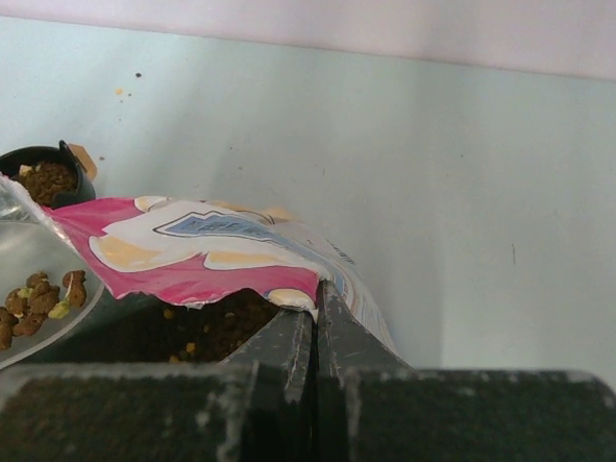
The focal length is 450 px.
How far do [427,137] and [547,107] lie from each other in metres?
0.181

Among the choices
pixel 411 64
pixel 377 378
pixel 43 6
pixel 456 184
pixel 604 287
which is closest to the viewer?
pixel 377 378

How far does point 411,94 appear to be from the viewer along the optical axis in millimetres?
631

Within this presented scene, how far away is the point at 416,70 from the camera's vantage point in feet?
2.156

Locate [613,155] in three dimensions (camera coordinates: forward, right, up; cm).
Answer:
(56.2, 39.1, 9.6)

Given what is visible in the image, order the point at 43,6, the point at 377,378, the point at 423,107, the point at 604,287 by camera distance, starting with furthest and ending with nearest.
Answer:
the point at 43,6 → the point at 423,107 → the point at 604,287 → the point at 377,378

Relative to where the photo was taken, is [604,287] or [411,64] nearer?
[604,287]

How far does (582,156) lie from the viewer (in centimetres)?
56.2

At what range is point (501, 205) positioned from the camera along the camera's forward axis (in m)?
0.526

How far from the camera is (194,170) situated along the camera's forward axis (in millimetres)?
569

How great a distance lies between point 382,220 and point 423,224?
0.158 feet

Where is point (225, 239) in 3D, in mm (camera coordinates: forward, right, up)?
(161, -29, -3)

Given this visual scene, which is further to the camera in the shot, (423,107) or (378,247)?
(423,107)

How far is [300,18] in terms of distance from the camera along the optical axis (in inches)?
25.90

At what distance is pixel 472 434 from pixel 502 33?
697mm

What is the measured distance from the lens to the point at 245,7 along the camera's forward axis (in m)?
0.661

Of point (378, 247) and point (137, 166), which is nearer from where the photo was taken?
point (378, 247)

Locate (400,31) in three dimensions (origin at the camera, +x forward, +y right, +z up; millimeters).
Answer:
(642, 133, 285)

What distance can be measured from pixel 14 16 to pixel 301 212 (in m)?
0.632

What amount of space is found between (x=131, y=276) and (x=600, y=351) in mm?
461

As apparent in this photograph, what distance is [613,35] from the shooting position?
583mm

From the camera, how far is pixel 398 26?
63.7 cm

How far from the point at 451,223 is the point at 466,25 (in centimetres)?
29.6
